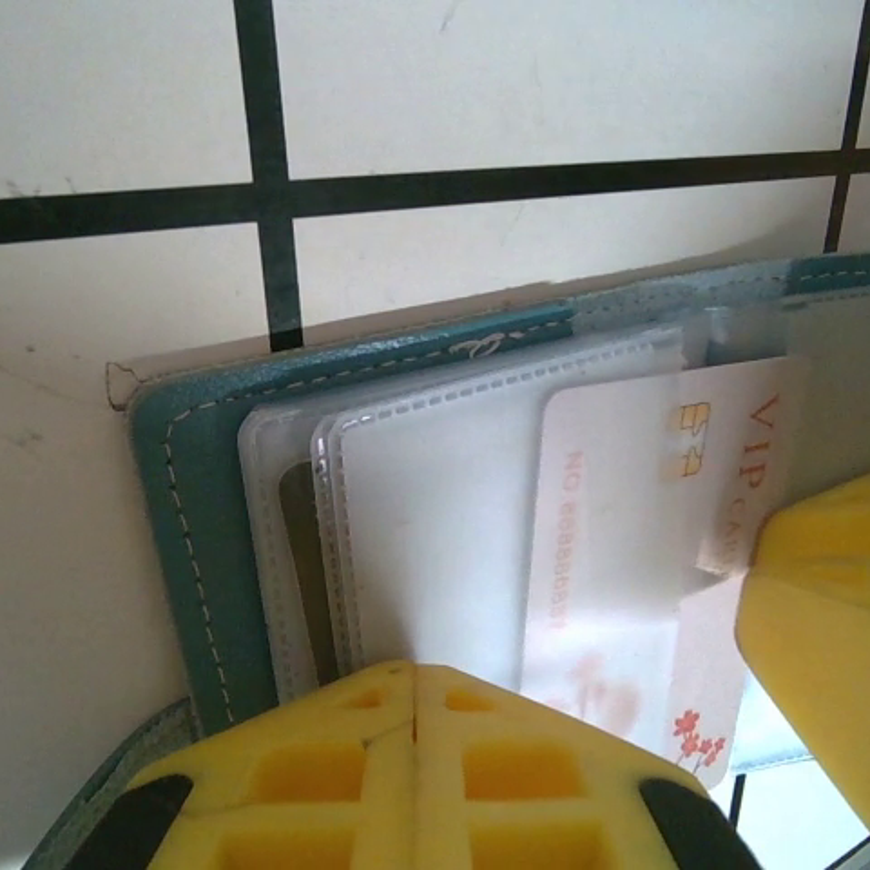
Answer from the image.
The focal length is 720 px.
1. From the wrist camera view, is the card holder at pixel <194, 526> on the gripper's left side?
Yes
2. Depth reading at the card holder at pixel <194, 526>, in centimetres?
7.8 cm
